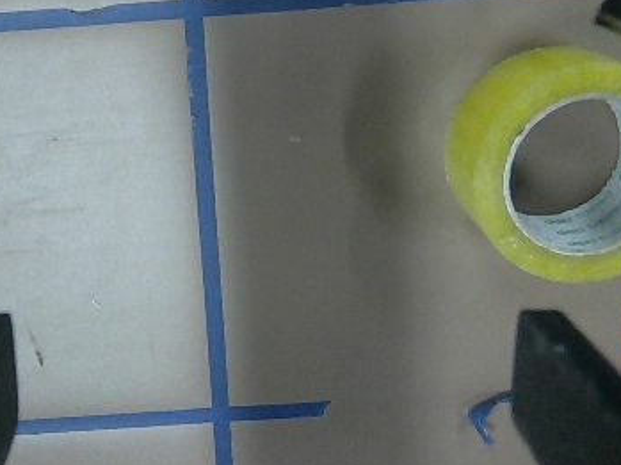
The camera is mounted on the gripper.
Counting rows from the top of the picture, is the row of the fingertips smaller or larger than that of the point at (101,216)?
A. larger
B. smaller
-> A
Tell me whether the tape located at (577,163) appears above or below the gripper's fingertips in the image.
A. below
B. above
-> B
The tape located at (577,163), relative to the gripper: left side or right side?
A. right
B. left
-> A
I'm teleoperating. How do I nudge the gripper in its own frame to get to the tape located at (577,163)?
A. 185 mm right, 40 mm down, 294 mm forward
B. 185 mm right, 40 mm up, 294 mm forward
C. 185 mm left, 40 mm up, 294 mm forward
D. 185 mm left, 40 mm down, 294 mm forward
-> A
